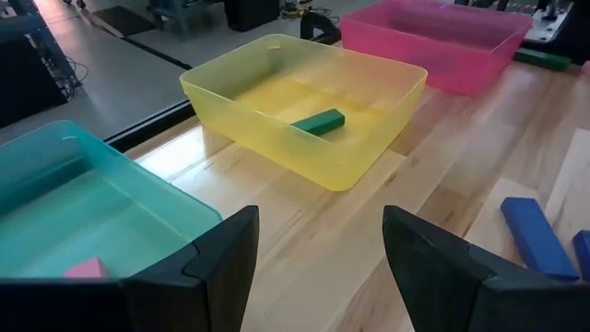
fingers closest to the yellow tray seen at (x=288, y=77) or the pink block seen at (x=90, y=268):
The pink block.
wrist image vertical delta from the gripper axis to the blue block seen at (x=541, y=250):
8.1 cm down.
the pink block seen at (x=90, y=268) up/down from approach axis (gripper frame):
9.9 cm down.
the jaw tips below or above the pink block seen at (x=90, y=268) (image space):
Above.
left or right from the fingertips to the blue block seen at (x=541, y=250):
Right.
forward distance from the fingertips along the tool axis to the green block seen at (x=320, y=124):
26.6 cm.
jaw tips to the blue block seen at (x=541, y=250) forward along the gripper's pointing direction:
9.6 cm.
